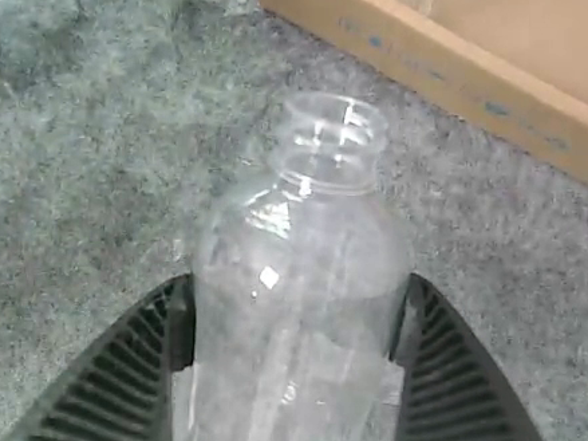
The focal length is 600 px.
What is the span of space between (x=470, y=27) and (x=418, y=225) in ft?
0.257

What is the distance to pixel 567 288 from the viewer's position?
0.222 metres

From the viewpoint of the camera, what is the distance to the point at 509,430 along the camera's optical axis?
0.088 m

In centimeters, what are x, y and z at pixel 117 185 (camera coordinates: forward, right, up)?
(22.8, -6.6, 1.3)

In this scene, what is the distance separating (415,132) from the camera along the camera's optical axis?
22.6cm

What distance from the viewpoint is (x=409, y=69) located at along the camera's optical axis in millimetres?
204

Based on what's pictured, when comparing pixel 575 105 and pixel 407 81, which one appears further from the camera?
pixel 407 81

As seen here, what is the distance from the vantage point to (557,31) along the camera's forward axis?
0.226 metres

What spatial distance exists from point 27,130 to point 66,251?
48 millimetres

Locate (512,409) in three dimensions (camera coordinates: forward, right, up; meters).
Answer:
(0.093, 0.033, -0.029)

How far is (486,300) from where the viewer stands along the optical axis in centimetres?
22.3

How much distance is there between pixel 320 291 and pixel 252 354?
21mm

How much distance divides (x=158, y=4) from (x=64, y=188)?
3.08 inches

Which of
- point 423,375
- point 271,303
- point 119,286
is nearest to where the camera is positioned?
point 423,375

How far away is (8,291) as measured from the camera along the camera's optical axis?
0.227m

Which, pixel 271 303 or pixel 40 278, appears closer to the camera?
pixel 271 303

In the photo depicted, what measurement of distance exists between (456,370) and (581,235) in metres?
0.145

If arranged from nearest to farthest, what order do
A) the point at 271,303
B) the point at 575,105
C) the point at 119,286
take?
the point at 271,303, the point at 575,105, the point at 119,286

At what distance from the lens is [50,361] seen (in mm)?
226

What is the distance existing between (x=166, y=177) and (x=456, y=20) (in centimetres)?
12.5

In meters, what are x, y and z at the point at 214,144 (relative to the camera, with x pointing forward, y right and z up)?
(0.227, -0.030, 0.029)

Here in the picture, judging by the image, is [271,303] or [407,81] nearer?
[271,303]

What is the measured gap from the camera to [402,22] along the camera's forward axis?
0.563 ft
